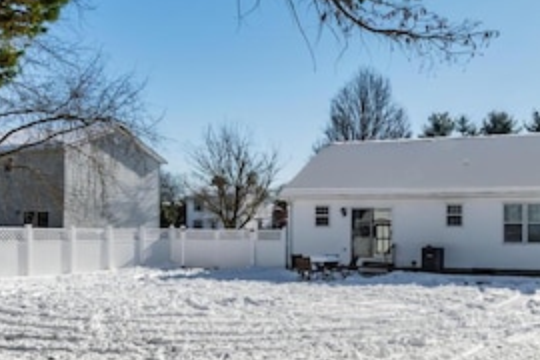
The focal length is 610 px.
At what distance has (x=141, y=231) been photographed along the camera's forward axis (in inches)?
870

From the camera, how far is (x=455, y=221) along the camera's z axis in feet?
58.8

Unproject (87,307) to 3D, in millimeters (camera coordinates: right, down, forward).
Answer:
(-3100, 2260, 11582)

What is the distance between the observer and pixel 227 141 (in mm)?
33839

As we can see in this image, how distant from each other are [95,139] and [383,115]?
20226mm

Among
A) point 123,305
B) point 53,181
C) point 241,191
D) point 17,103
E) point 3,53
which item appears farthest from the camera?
point 241,191

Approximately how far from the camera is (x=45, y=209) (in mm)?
26653

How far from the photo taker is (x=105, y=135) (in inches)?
760

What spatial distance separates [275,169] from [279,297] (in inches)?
868

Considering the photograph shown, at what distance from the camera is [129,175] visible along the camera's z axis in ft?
93.1

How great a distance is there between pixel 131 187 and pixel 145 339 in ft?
68.1

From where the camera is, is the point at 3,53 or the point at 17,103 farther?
the point at 17,103

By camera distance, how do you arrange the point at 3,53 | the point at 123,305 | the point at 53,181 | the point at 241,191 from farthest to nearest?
the point at 241,191 > the point at 53,181 > the point at 123,305 > the point at 3,53

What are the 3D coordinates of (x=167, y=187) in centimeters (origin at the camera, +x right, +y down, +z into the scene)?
(-587, 47, 3893)

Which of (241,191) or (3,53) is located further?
(241,191)

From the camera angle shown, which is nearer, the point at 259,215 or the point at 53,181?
the point at 53,181

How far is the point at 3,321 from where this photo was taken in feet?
33.4

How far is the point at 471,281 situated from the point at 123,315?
8.75 metres

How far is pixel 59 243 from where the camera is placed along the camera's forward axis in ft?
64.2

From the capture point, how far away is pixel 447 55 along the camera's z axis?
364 cm

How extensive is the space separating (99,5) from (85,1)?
15 centimetres

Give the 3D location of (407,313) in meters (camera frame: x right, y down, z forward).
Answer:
(2.26, 2.18, 9.69)

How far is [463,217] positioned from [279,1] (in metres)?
15.3
